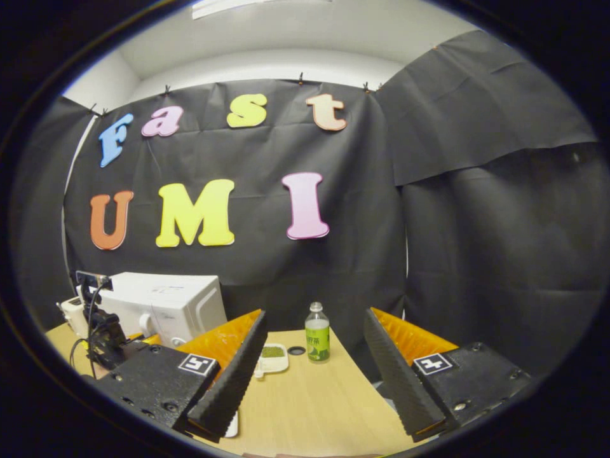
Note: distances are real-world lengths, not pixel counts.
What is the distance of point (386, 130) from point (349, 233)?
0.657 metres

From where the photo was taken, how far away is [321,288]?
0.812 m

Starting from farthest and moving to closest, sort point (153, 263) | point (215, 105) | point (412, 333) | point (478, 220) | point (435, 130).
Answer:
point (215, 105), point (153, 263), point (435, 130), point (478, 220), point (412, 333)

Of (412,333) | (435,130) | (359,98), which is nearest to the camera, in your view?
(412,333)

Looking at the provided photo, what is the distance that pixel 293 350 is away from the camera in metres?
0.521

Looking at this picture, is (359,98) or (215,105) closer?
(215,105)

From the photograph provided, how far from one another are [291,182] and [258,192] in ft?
0.465

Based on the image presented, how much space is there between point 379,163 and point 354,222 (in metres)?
0.353

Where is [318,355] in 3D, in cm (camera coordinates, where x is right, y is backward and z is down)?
(3.3, -43.8, 37.5)

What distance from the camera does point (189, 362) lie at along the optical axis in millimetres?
61

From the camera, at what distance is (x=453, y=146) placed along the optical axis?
527mm

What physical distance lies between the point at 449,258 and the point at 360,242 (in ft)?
1.275

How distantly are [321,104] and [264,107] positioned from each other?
11.67 inches

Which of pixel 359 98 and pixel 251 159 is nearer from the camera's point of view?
pixel 251 159

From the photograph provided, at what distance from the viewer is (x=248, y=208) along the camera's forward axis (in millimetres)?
788

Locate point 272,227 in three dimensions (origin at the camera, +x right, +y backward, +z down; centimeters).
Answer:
(-12.9, -79.2, -0.7)

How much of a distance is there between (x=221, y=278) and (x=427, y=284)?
0.843 m

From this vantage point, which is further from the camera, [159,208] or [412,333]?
[159,208]

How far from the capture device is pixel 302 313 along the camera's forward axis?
30.90 inches

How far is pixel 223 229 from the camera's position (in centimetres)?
76.2

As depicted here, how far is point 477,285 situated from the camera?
1.553 ft

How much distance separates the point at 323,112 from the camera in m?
0.863

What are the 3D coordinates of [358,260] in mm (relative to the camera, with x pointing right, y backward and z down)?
(230, -849, 154)
